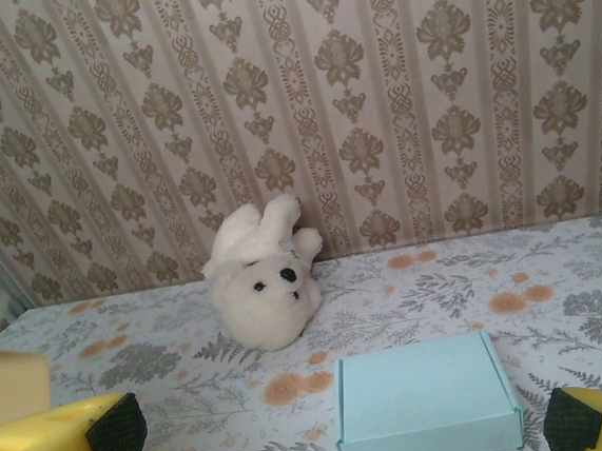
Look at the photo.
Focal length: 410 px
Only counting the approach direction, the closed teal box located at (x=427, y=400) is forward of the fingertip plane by 19.6 cm.
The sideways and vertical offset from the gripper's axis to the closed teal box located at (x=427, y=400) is 7.5 cm to the right and 19.3 cm down.
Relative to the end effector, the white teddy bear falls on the left.
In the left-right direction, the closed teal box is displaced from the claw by 7.5 cm to the right.
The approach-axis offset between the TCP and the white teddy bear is 37.7 cm.
